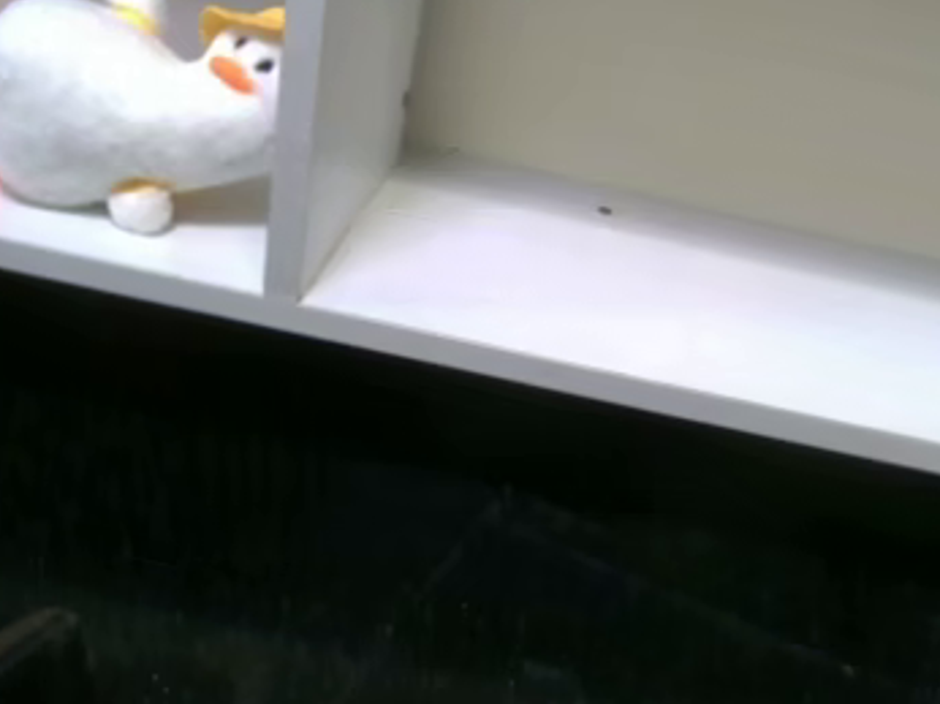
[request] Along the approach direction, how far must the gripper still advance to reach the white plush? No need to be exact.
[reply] 231 mm.
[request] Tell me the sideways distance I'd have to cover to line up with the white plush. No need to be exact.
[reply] Left by 146 mm.
